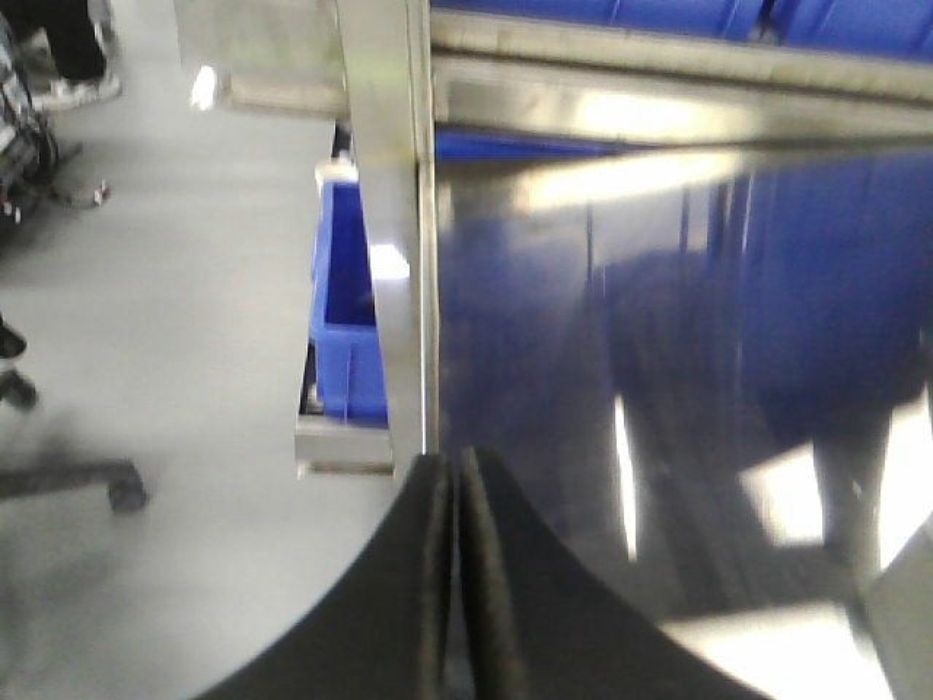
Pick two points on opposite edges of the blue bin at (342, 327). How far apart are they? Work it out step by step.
Actual size ≈ 33.0 cm
Endpoints: (324, 186), (355, 417)
Apparent size = √((355 - 324)² + (417 - 186)²) = 233 px
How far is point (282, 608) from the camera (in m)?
1.107
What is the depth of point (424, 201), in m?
0.533
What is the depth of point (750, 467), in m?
0.352
